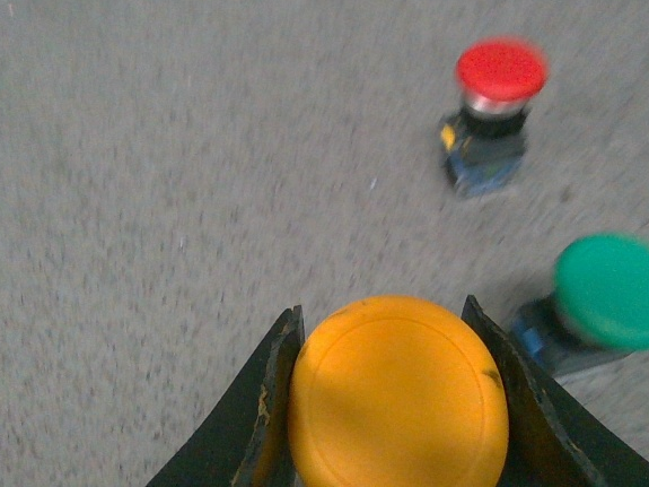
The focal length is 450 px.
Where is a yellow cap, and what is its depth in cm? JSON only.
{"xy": [397, 402], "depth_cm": 7.6}
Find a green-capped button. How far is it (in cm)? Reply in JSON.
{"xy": [621, 294], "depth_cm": 13.5}
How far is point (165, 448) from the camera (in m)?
0.194
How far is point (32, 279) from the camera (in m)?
0.248
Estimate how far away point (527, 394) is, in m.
0.071
